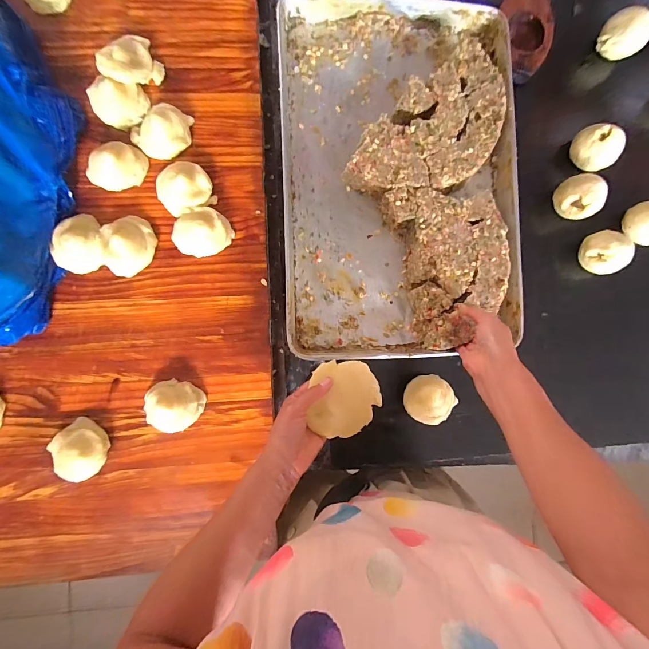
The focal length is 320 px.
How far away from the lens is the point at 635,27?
56.7cm

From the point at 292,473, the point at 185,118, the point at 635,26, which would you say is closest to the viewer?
the point at 292,473

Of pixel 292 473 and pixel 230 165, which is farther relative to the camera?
pixel 230 165

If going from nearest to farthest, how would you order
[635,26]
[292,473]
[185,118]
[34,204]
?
1. [292,473]
2. [34,204]
3. [185,118]
4. [635,26]

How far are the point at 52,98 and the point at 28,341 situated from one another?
1.190ft

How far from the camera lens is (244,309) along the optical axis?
52.2 cm

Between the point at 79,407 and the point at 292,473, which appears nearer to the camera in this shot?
the point at 292,473

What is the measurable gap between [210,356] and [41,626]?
149.9cm

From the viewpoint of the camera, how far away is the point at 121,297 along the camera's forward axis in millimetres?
510

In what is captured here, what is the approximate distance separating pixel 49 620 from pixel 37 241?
1.514m

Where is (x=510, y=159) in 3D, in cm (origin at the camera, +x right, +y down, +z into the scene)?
(32.4, -28.6, 55.9)

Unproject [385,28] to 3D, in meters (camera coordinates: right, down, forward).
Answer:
(0.108, -0.523, 0.568)

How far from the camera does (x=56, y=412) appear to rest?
490 mm

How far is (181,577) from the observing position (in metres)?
0.334

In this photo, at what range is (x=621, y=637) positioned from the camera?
197mm

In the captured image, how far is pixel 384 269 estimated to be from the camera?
1.886 feet

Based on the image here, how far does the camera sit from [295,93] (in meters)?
0.562

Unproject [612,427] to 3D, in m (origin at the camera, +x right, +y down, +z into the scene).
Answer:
(0.526, 0.189, 0.587)

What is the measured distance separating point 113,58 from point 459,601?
769mm

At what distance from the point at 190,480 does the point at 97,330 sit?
0.908 feet

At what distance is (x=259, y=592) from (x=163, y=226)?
0.501 m

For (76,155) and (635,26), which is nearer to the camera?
(76,155)

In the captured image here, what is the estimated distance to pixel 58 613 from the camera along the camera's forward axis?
1.182m
